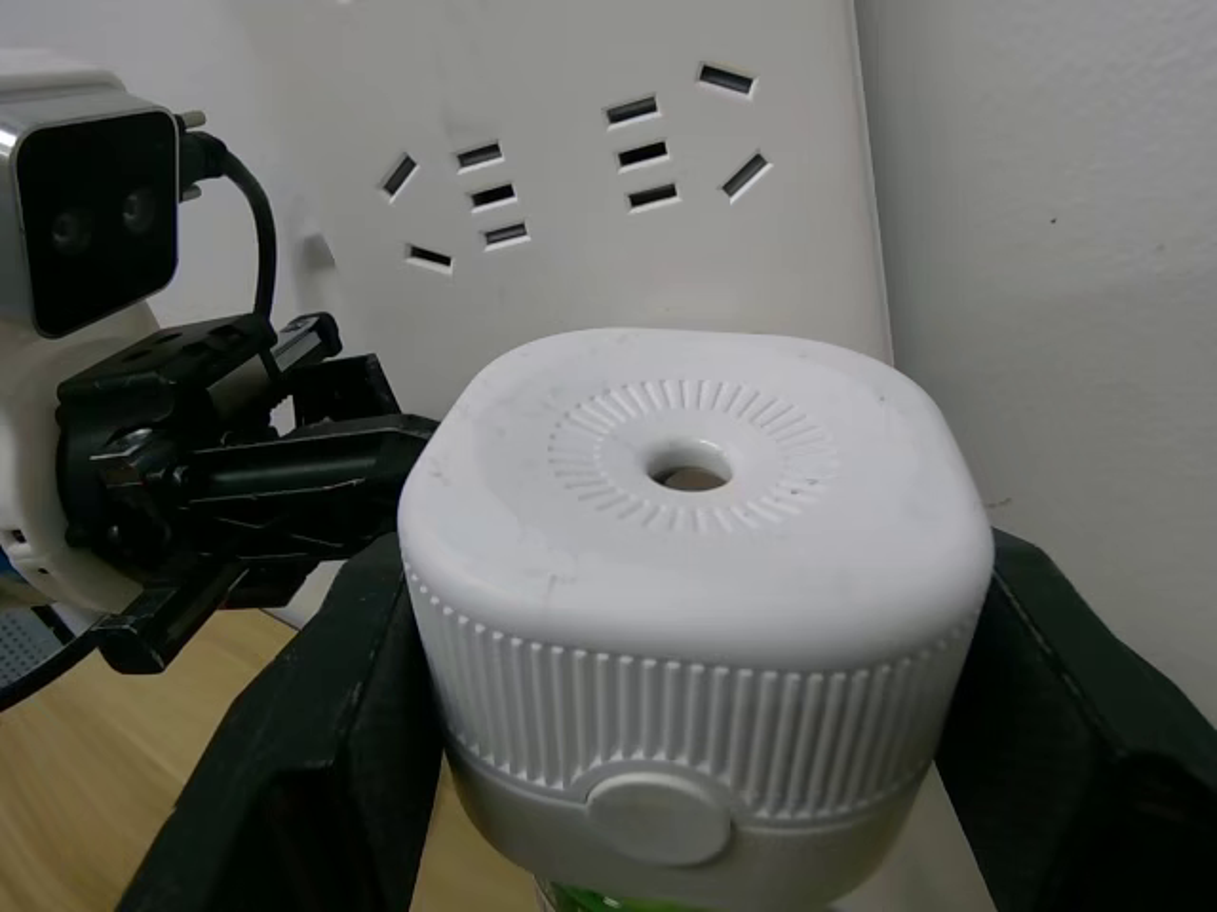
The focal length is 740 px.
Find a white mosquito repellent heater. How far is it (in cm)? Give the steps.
Pixel: (698, 551)
Edge pixels: (408, 574), (965, 653)
Size in the image = sqrt((965 - 408)^2 + (653 - 574)^2) = 563 px
Physical size ≈ 5.0 cm
Distance from the camera = focal length * physical size / size in the image = 740 * 5.0 / 563 = 6.6 cm
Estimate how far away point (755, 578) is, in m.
0.061
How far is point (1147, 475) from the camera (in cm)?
14.1
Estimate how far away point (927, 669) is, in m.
0.063
